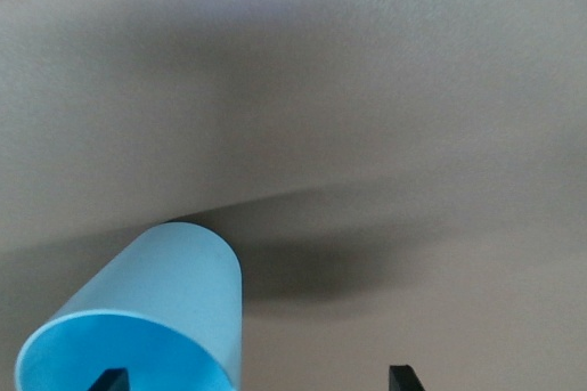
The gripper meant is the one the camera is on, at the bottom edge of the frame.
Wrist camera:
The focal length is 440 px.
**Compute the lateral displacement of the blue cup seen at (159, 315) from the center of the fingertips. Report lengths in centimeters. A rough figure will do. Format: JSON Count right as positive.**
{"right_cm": -3}

